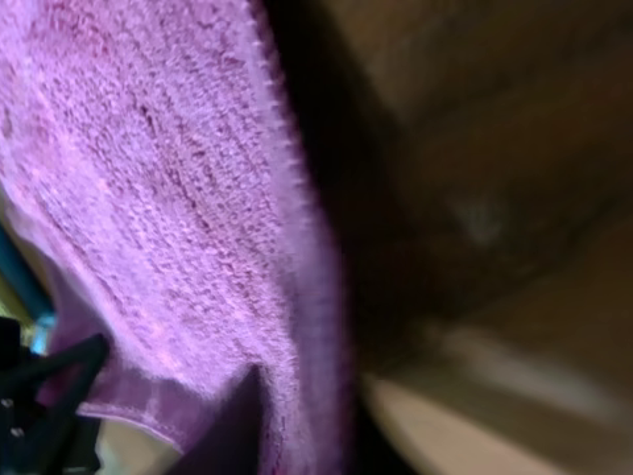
Q: Say whether the surface at <235, 104> is located less than 17 cm from the camera that shot this. Yes or no?
A: Yes.
Q: Say which is nearer to the lens: the surface at <504, 202> or the surface at <111, 329>.
A: The surface at <504, 202>.
Q: In this picture, how far from the camera is the surface at <212, 135>?
A: ~8.8 cm.
